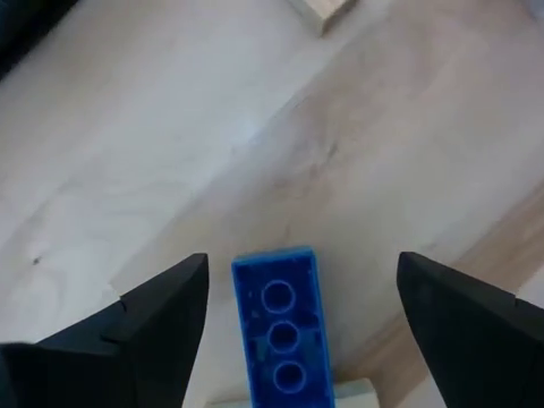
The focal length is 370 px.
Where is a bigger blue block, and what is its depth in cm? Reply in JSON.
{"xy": [277, 275], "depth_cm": 14.4}
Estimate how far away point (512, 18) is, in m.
0.162
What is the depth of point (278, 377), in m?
0.145
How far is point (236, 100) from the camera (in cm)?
16.3
